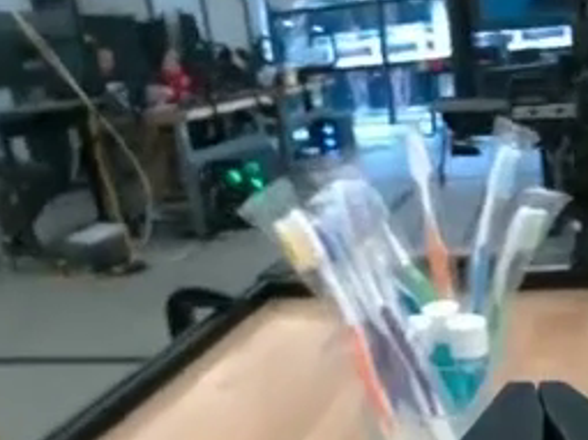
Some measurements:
The depth at the surface at 303,70 is 5.1 m.
In this image, the depth of the surface at 287,141 is roughly 5.1 m.
The surface at 303,70 and the surface at 109,40 sit about 1.2 m from each other.
